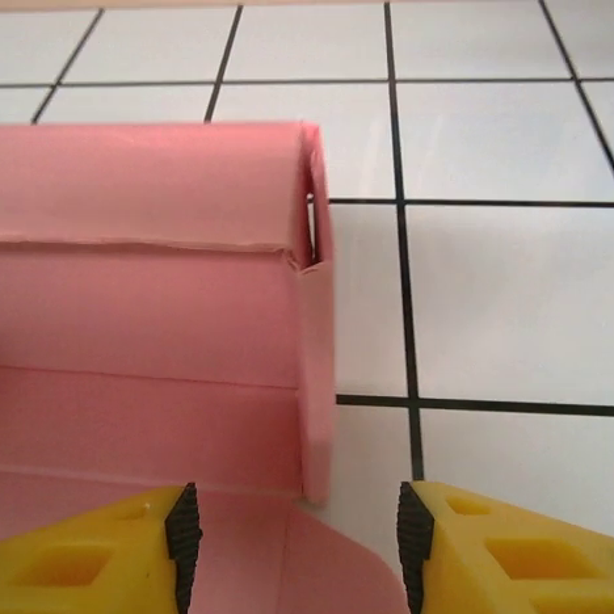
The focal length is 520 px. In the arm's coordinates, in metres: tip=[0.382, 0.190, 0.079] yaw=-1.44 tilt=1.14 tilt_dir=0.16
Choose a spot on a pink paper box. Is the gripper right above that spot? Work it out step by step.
Pink paper box: pixel (99, 320)
Spot straight below the gripper: (314, 589)
Error right in the image ≈ -0.063 m
Error up in the image ≈ 0.071 m
Image right, in the arm's axes = (cos(yaw), sin(yaw)) = (cos(-1.44), sin(-1.44)) = (0.130, -0.991)
Image up, in the arm's axes = (-sin(yaw), cos(yaw)) = (0.991, 0.130)
Move = error right × image right + error up × image up = -0.063 × (0.130, -0.991) + 0.071 × (0.991, 0.130) = (0.062, 0.072) m
New position = tip + move = (0.382, 0.190) + (0.062, 0.072) = (0.444, 0.262) m
Length of the move = √(0.062² + 0.072²) = 0.095 m
Lined up (within 0.02 m)? 0.095 ≥ 0.02, so no
